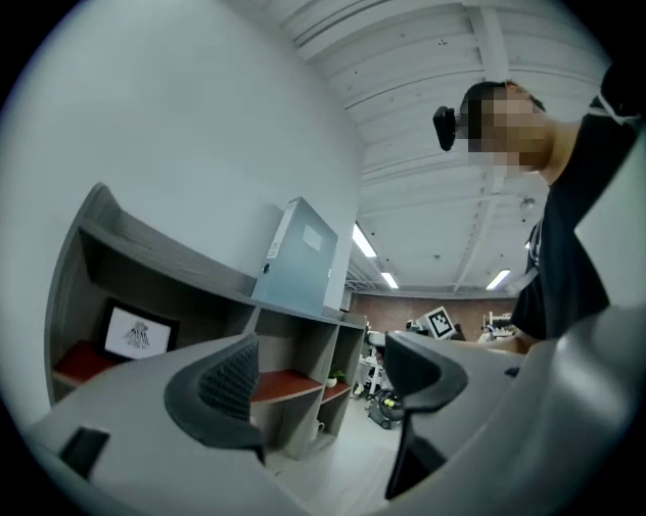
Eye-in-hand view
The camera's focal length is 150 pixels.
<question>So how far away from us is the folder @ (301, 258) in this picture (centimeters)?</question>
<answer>44.5 centimeters.</answer>
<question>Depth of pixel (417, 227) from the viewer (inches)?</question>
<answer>91.9 inches.</answer>
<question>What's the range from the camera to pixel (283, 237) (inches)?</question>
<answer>15.8 inches.</answer>
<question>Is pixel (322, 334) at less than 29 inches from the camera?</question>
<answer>Yes.</answer>
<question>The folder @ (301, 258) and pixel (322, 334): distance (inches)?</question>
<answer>11.0 inches.</answer>
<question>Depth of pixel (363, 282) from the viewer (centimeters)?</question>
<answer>525.2 centimeters.</answer>
